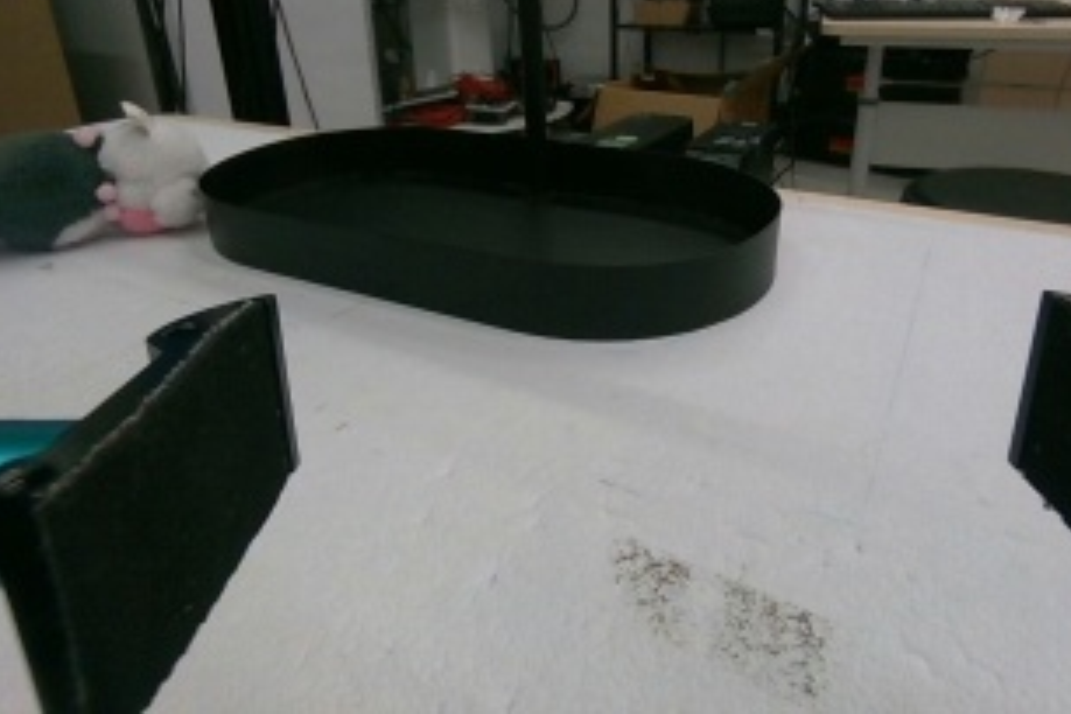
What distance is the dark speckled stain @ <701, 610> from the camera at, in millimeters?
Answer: 167 millimeters from the camera.
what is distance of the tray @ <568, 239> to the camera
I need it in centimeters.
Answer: The camera is 37.2 centimeters from the tray @ <568, 239>.
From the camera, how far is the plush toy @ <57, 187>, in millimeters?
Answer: About 361 millimeters from the camera.
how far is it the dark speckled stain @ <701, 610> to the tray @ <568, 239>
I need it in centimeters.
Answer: The distance is about 22.9 centimeters.
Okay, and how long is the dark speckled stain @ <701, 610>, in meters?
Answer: Probably 0.048 meters.
